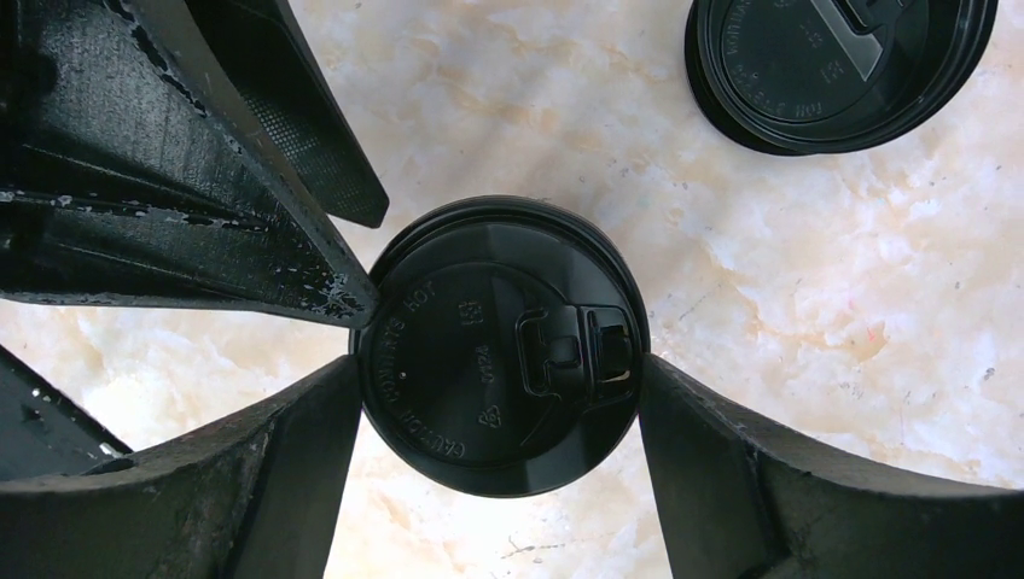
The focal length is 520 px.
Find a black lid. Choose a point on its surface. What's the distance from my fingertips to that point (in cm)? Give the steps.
Where the fingertips would meet: at (498, 365), depth ≈ 14.9 cm
Black lid: at (502, 344), depth ≈ 14.3 cm
Forward = object depth − fingertip depth = 14.3 − 14.9 = -0.6 cm
Right of the fingertips ≈ 0.1 cm
Down from the fingertips ≈ -0.6 cm
Straight-line distance = √(forward² + right² + down²) = √((-0.6)² + 0.1² + (-0.6)²) = 0.9 cm
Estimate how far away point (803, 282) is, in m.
0.239
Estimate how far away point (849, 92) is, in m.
0.185
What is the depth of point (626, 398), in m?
0.143
